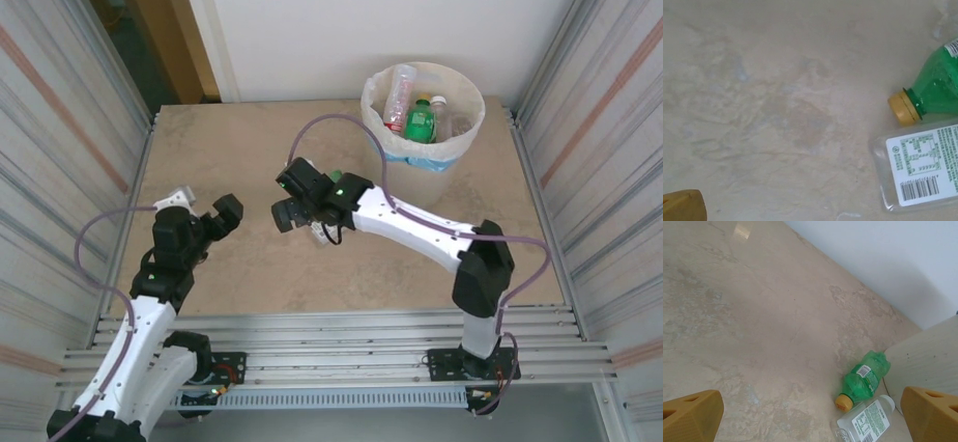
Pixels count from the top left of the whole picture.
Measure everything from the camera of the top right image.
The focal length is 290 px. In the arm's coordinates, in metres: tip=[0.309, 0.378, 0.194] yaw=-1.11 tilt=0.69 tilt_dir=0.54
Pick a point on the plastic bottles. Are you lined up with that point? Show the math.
Plastic bottles: pixel (944, 165)
Going straight down, the gripper lands at: (864, 179)
Offset right in the image ≈ 0.062 m
Offset up in the image ≈ 0.013 m
Image right, in the arm's axes = (cos(yaw), sin(yaw)) = (cos(-1.11), sin(-1.11)) = (0.445, -0.896)
Image up, in the arm's axes = (-sin(yaw), cos(yaw)) = (0.896, 0.445)
Move = offset right * image right + offset up * image up = 0.062 * (0.445, -0.896) + 0.013 * (0.896, 0.445) = (0.039, -0.050) m
New position = tip + move = (0.309, 0.378) + (0.039, -0.050) = (0.348, 0.328) m
Distance to move = sqrt(0.039^2 + (-0.050)^2) = 0.063 m
Lined up (within 0.02 m)? 0.063 >= 0.02, so no
